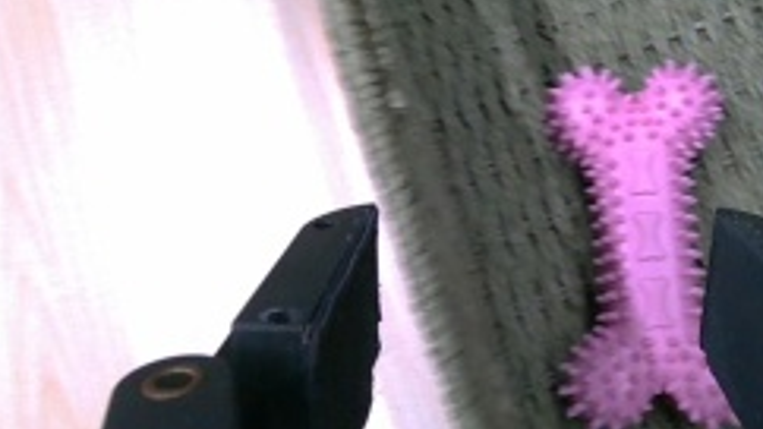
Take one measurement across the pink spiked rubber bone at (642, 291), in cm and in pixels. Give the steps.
Real span ≈ 9.9 cm
Endpoints: (634, 97), (647, 409)
Span in the image = √((647 - 634)² + (409 - 97)²) = 312 px
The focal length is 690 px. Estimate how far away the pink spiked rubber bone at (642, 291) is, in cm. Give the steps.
Depth = focal length · real span / span in the image = 690 · 9.9 / 312 = 21.9 cm
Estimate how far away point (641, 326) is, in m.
0.21
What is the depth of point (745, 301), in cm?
9.1
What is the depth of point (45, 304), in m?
0.27
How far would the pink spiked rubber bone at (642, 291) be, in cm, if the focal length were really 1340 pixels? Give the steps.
Depth = focal length · real span / span in the image = 1340 · 9.9 / 312 = 42.5 cm
